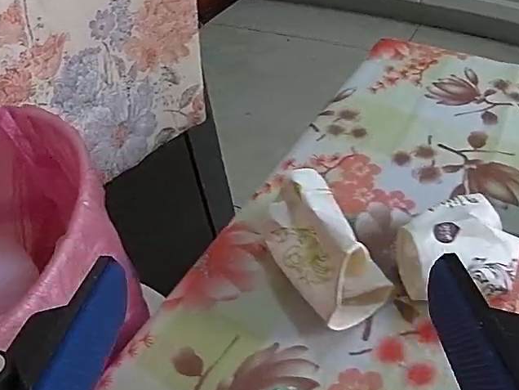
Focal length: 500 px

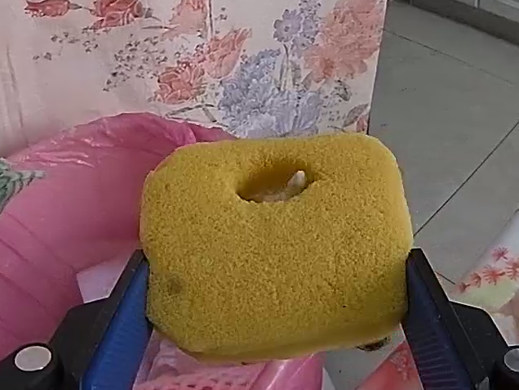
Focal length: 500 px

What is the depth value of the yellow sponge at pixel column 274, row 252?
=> Maybe 11.1cm.
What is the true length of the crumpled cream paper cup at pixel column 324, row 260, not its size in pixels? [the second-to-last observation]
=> around 9.2cm
